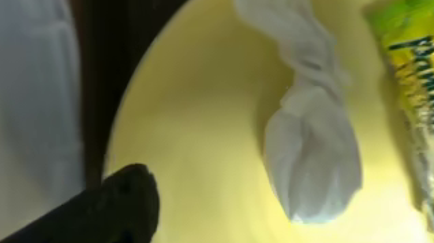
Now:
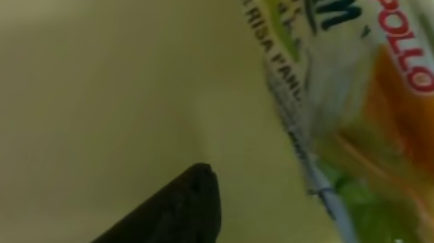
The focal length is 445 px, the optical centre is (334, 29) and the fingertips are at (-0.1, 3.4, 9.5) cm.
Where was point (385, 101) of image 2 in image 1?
out of view
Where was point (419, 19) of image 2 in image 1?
out of view
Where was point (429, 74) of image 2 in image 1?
out of view
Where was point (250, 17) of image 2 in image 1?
[405, 124]
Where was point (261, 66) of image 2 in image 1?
[403, 155]
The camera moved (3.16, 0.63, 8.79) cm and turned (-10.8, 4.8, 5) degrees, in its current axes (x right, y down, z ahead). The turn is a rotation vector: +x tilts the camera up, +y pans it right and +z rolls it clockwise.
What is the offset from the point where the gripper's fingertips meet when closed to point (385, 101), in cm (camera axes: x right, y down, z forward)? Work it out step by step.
In image 1: out of view, so can't triangulate
Estimated depth ≈ 9.9 cm
Right of the camera = (x - centre x) · depth / focal length = (385 - 334) · 9.9 / 445 = 1.1 cm
Down from the camera = (y - centre y) · depth / focal length = (101 - 29) · 9.9 / 445 = 1.6 cm
From the fingertips = (right, down, depth) - fingertips = (1.1, 1.6, 9.9) - (-0.1, 3.4, 9.5) = (1.2, -1.8, 0.4) cm
Between the fingers? maybe
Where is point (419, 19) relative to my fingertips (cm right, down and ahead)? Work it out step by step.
In image 1: out of view, so can't triangulate
Estimated depth ≈ 9.4 cm
Right of the camera = (x - centre x) · depth / focal length = (419 - 334) · 9.4 / 445 = 1.8 cm
Down from the camera = (y - centre y) · depth / focal length = (19 - 29) · 9.4 / 445 = -0.2 cm
From the fingertips = (right, down, depth) - fingertips = (1.8, -0.2, 9.4) - (-0.1, 3.4, 9.5) = (1.9, -3.6, -0.1) cm
Between the fingers? no
